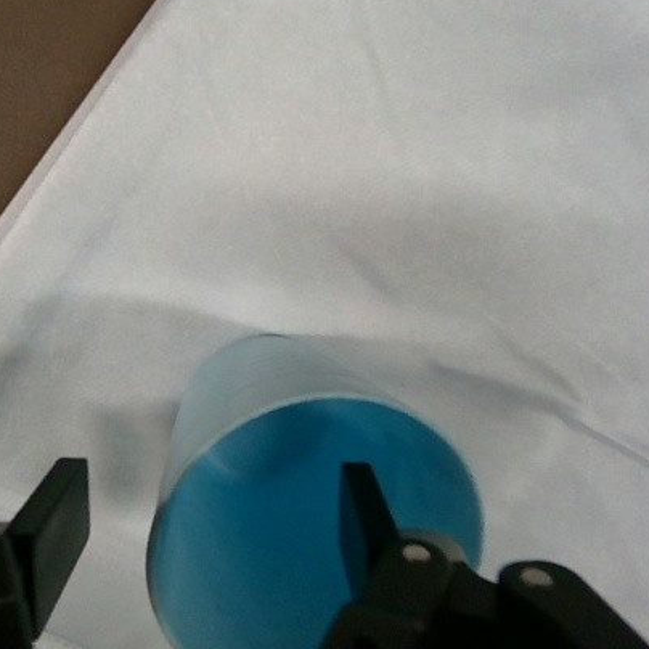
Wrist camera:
wrist cam: the cup at pixel x=312, y=522 above or below the jaws' center line, how far
In cm, please. Tell me briefly.
=> 1.7 cm down relative to the gripper axis.
What lateral offset separates the cup at pixel x=312, y=522 from the gripper's fingertips? In cm, please. Tell me briefly.
=> 2.8 cm to the right.
Tell me the distance from the viewpoint to the cup at pixel x=312, y=522. In cm, please. Tell me briefly.
=> I'd say 18.8 cm.
